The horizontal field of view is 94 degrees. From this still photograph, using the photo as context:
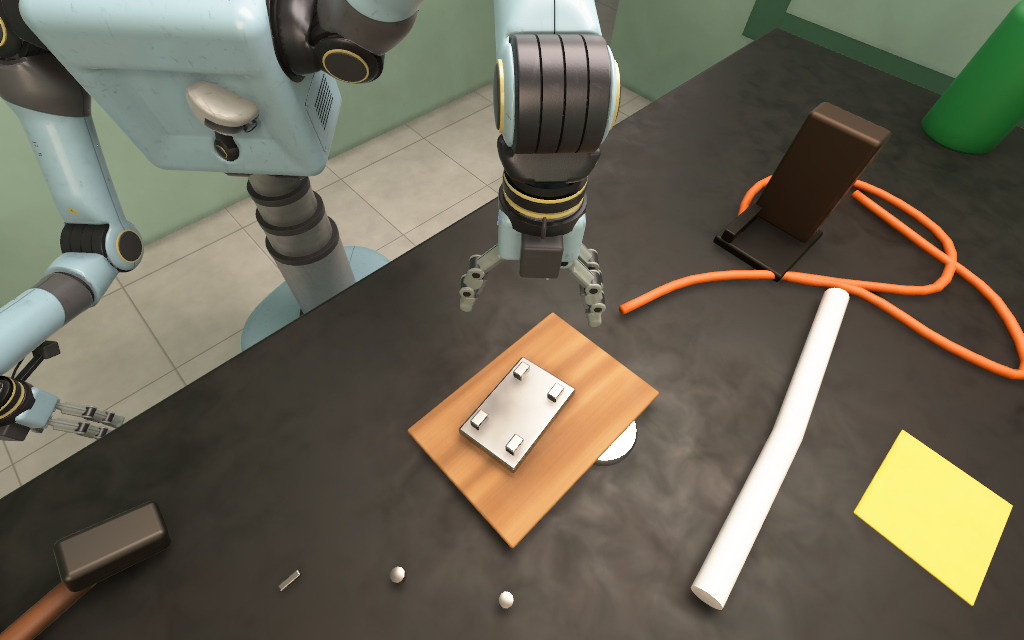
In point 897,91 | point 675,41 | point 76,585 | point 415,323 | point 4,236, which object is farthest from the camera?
point 675,41

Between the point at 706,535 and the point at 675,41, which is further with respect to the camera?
the point at 675,41

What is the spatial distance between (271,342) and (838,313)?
0.86m

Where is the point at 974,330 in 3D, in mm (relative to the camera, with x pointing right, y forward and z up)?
(744, 770, -17)

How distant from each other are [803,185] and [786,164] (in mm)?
44

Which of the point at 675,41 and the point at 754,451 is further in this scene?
the point at 675,41

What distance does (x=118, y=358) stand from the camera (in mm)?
1552

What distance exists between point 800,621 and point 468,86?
2538 mm

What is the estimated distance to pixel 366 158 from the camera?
217.5 cm

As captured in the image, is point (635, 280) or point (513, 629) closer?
point (513, 629)

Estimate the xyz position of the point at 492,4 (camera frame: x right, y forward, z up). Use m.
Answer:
(-0.092, 2.264, 1.491)

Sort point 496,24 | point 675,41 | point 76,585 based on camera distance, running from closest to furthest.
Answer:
point 496,24 → point 76,585 → point 675,41

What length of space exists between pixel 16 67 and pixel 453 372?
75.3 centimetres

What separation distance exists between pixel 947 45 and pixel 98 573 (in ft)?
8.13

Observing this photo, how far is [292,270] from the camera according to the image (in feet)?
3.64

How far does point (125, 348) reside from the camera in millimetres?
1573

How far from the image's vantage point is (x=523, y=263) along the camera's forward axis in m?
0.37

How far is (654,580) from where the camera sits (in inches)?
21.58

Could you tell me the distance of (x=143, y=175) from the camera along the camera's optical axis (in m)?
1.68

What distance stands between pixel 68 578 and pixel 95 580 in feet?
0.10

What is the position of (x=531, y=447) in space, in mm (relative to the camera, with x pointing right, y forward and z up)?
(24, 595, -158)

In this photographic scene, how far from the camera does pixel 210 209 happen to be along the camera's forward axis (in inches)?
75.54

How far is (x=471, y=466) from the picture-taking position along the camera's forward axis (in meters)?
0.59
